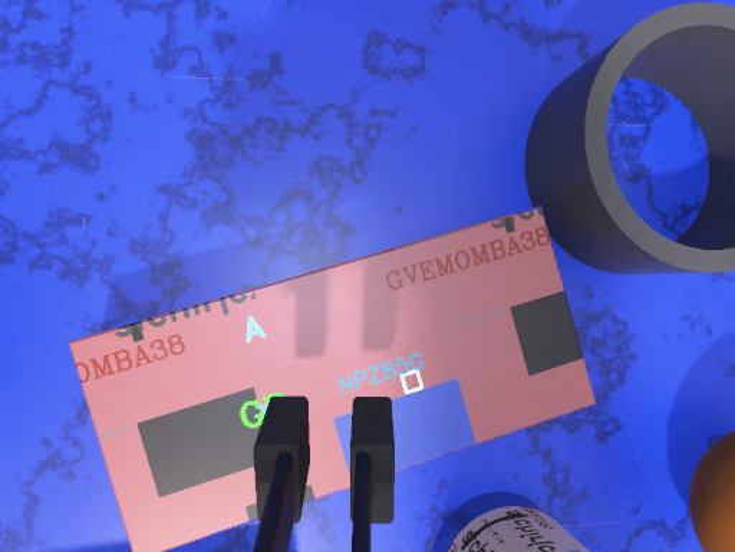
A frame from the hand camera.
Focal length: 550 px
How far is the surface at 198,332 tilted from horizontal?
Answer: approx. 0 deg
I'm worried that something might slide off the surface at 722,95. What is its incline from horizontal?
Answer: approx. 90 deg
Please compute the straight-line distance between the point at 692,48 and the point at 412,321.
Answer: approx. 14 cm
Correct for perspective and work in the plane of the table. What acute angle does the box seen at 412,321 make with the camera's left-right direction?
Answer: approx. 16 deg
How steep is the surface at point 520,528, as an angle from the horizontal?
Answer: approx. 90 deg
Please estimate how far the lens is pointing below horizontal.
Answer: approx. 83 deg
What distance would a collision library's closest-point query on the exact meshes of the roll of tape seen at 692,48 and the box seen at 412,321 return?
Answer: approx. 1 cm
